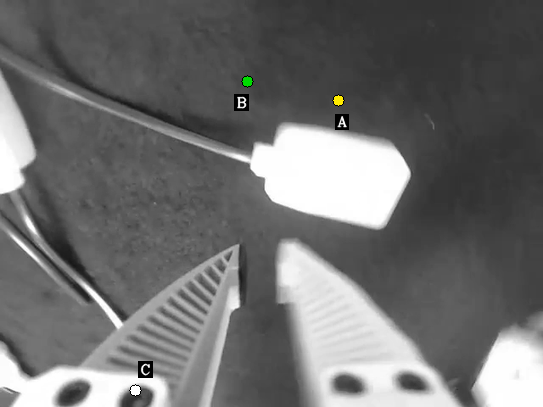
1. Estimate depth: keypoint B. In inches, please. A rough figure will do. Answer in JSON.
{"estimate_in": 6}
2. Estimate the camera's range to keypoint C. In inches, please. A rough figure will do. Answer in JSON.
{"estimate_in": 3}
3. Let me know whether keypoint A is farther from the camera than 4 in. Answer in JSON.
{"estimate": true}
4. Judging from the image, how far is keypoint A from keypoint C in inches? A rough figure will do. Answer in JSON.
{"estimate_in": 5}
